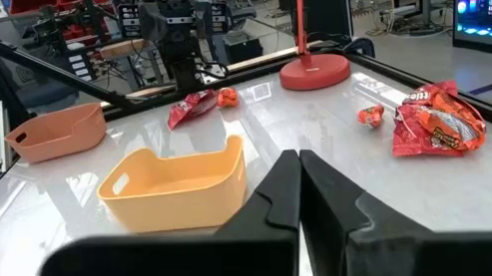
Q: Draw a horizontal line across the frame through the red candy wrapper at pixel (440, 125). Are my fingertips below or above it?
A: below
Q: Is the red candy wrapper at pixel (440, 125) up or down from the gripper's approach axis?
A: down
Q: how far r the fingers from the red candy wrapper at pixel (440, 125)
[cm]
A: roughly 32.4 centimeters
